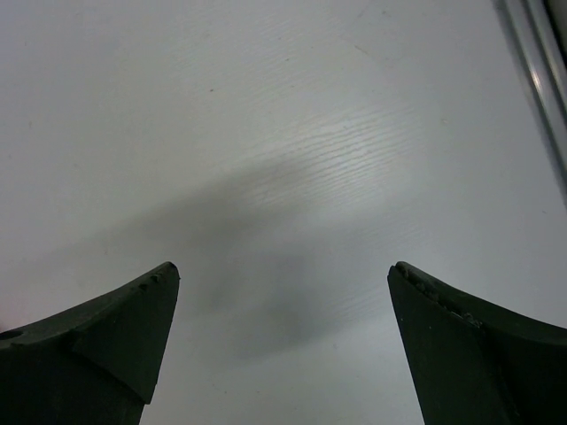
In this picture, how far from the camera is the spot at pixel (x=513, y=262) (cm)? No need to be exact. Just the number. 26
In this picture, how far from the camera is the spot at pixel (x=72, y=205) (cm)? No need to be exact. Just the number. 26
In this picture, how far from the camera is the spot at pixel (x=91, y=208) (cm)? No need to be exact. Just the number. 26
